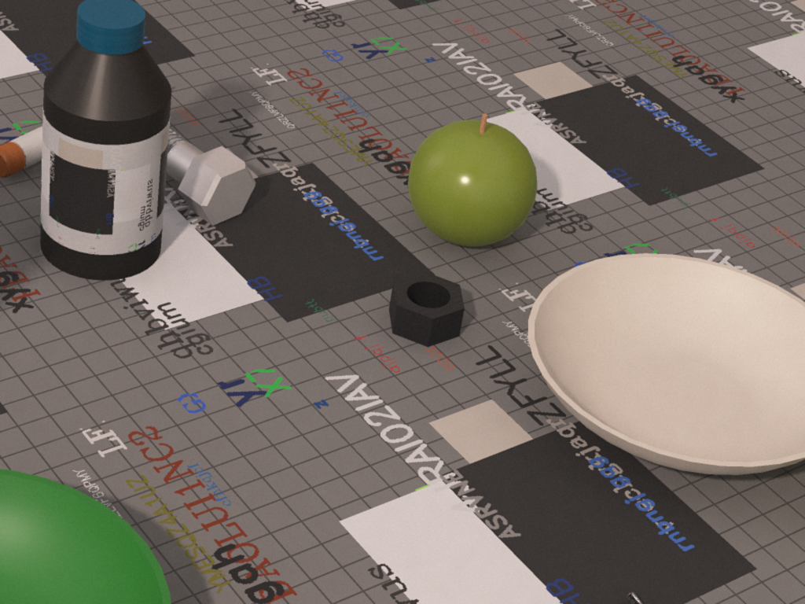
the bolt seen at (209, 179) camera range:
94.1 centimetres
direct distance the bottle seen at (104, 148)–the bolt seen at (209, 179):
8.6 centimetres
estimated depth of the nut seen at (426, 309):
89.6 centimetres
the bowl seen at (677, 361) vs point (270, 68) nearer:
the bowl seen at (677, 361)
